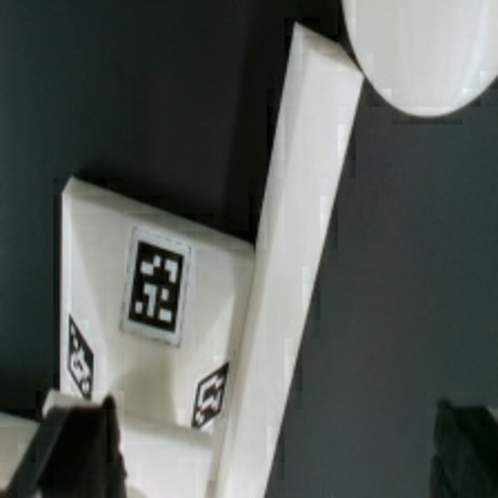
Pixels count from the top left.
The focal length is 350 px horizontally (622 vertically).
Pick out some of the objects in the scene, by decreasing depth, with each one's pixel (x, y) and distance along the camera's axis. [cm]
1. long white bar: [16, 434]; 18.9 cm
2. white block with markers: [190, 327]; 15.7 cm
3. long white bar: [323, 87]; 12.3 cm
4. long white bar: [161, 459]; 12.0 cm
5. white rounded object: [423, 56]; 10.9 cm

